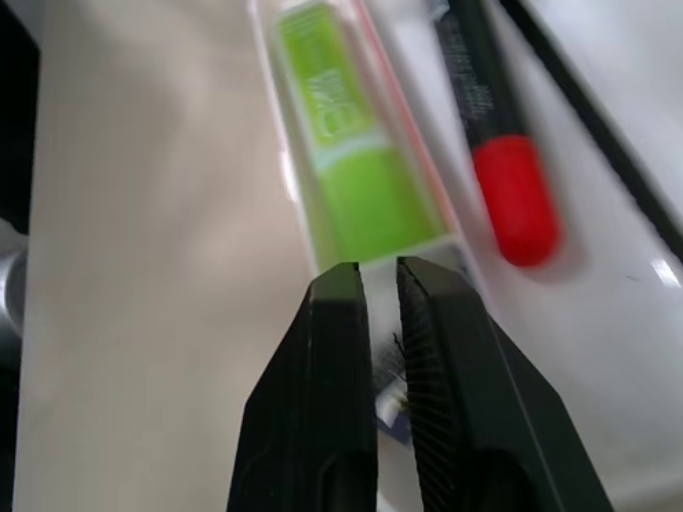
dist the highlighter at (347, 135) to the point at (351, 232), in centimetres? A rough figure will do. I'd say 3 centimetres.
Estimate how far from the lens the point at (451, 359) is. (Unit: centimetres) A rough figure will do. I'd estimate 7 centimetres.
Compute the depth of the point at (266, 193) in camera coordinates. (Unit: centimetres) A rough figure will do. 16 centimetres, roughly.
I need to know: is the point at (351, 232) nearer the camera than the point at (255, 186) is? yes
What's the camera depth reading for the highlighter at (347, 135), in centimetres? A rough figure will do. 15 centimetres or so.
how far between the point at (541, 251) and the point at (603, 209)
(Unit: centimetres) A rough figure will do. They're about 2 centimetres apart.
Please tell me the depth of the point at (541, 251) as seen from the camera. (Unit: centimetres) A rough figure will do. Approximately 13 centimetres.
